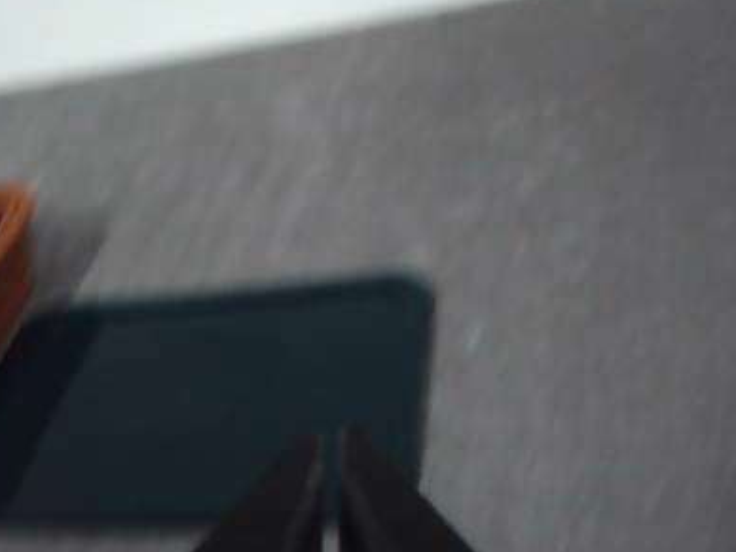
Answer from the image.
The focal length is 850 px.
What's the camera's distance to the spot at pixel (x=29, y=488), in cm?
It's roughly 44.5 cm from the lens.
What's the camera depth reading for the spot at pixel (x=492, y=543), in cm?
Depth: 36.5 cm.
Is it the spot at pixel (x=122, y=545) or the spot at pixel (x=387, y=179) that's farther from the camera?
The spot at pixel (x=387, y=179) lies farther out.
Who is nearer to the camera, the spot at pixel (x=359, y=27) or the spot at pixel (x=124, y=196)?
It's the spot at pixel (x=124, y=196).
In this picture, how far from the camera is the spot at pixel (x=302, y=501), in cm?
It's 9.8 cm away.
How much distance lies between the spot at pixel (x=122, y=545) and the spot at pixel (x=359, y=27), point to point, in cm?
About 51.2 cm.
